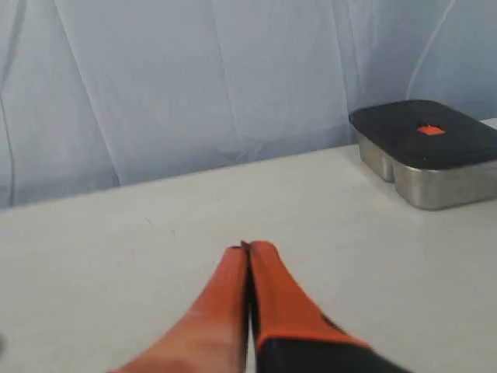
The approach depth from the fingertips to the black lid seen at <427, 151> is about 37 centimetres.
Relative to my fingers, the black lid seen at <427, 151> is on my right.
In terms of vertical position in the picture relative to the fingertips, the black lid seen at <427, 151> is further up.
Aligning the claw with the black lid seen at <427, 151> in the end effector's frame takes 23 centimetres to the right and 8 centimetres down.
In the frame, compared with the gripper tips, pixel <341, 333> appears lower.
